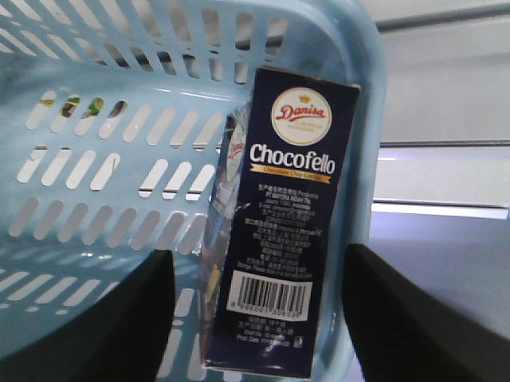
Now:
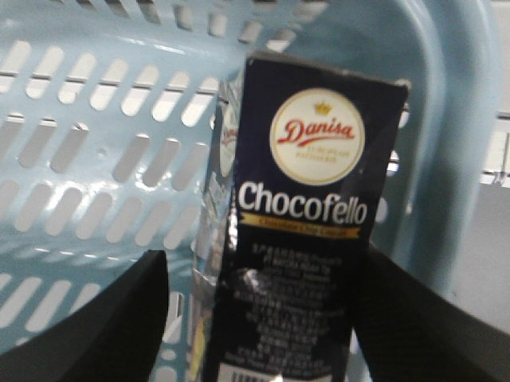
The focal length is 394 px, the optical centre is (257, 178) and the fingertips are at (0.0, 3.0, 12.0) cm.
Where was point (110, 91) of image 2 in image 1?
[138, 127]
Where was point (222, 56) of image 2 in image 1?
[224, 96]
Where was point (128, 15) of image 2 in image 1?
[153, 70]
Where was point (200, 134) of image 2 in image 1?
[208, 157]
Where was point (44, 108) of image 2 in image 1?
[87, 142]
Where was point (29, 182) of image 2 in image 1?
[72, 201]
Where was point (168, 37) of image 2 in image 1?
[182, 85]
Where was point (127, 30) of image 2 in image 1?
[152, 81]
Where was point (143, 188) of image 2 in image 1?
[162, 202]
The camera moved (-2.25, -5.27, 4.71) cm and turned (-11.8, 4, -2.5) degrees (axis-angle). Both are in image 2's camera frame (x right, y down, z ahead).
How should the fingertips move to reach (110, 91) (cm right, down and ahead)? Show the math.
Same point in image 1: (138, 127)
Lens distortion: small
With the camera's turn undone = (138, 127) rotated by (11.8, -4, 2.5) degrees = (104, 32)
Shift in y = 32 - 91 = -59 px
Pixels from centre = 32 - 178 = -146 px
Depth = (focal length × move down - pixels from centre × move ahead) / shift = (394 × (-5.27) - (-146) × 4.71) / (-59) = (-2076.38 - (-687.66)) / (-59) = -1388.72 / (-59) = 23.5 cm
Right of the camera = (x - centre x) × depth / focal length = (110 - 257) × 23.5 / 394 = -8.8 cm
Down from the camera = (y - centre y) × depth / focal length = (91 - 178) × 23.5 / 394 = -5.2 cm
From the fingertips = (right, down, depth) - fingertips = (-8.8, -5.2, 23.5) - (0.0, 3.0, 12.0) = (-8.8, -8.2, 11.5) cm
Between the fingers? no
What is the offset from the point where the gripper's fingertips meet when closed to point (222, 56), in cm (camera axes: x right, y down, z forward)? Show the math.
Same point in image 1: (224, 96)
Lens distortion: small
With the camera's turn undone = (224, 96) rotated by (11.8, -4, 2.5) degrees = (199, 3)
Shift in y = 3 - 56 = -53 px
Pixels from centre = 3 - 178 = -175 px
Depth = (focal length × move down - pixels from centre × move ahead) / shift = (394 × (-5.27) - (-175) × 4.71) / (-53) = (-2076.38 - (-824.25)) / (-53) = -1252.13 / (-53) = 23.6 cm
Right of the camera = (x - centre x) × depth / focal length = (222 - 257) × 23.6 / 394 = -2.1 cm
Down from the camera = (y - centre y) × depth / focal length = (56 - 178) × 23.6 / 394 = -7.3 cm
From the fingertips = (right, down, depth) - fingertips = (-2.1, -7.3, 23.6) - (0.0, 3.0, 12.0) = (-2.1, -10.3, 11.6) cm
Between the fingers? no
